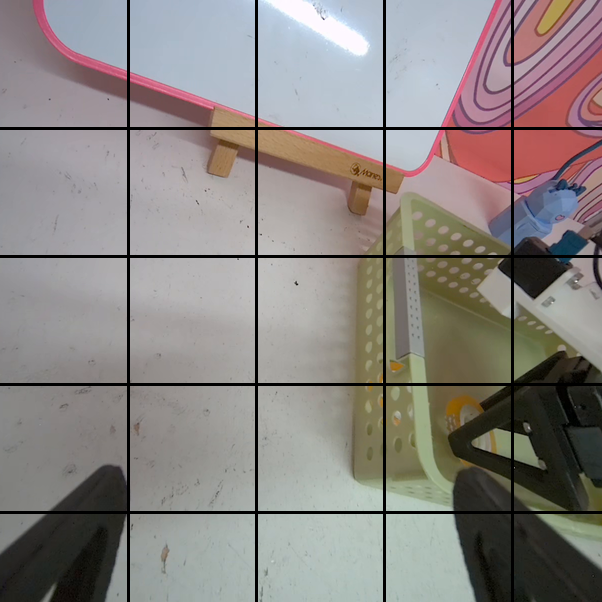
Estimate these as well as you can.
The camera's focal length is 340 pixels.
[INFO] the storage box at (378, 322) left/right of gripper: right
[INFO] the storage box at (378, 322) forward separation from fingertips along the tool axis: 6.4 in
